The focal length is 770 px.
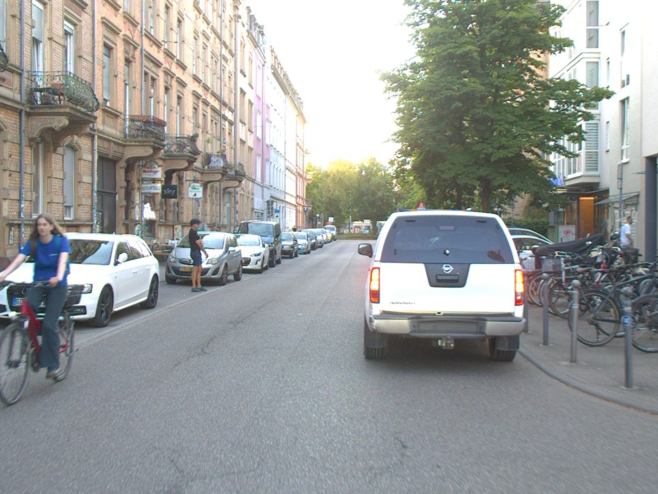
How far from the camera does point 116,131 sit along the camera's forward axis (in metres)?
27.3

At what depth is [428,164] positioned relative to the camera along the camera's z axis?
28877 millimetres

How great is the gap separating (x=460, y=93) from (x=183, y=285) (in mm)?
11536

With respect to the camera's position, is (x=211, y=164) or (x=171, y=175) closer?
(x=171, y=175)

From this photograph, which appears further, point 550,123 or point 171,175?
point 171,175

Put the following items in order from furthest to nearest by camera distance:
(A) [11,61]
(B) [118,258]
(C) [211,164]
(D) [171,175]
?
(C) [211,164], (D) [171,175], (A) [11,61], (B) [118,258]

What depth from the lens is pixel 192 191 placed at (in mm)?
38056

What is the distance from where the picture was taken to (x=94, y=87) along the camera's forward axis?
24.9m

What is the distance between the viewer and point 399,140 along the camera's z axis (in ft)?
88.3

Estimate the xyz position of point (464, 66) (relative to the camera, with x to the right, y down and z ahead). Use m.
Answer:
(4.77, -6.03, 26.88)

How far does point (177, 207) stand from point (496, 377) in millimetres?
29755

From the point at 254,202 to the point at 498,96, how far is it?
115 feet

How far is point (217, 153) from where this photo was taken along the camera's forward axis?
137ft

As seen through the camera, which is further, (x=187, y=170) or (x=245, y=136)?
(x=245, y=136)

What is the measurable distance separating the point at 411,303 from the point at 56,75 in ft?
55.8

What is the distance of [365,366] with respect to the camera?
29.0 ft

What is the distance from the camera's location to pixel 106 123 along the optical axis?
1038 inches

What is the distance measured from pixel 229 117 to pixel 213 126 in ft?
16.6

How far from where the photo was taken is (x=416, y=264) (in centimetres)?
845

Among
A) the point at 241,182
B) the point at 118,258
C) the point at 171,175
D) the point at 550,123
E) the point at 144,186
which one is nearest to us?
the point at 118,258

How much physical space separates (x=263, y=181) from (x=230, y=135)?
1495 cm

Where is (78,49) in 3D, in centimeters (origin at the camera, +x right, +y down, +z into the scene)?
(-776, -583, 2387)

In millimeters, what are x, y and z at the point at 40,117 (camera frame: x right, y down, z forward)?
(-7546, -3230, 20178)
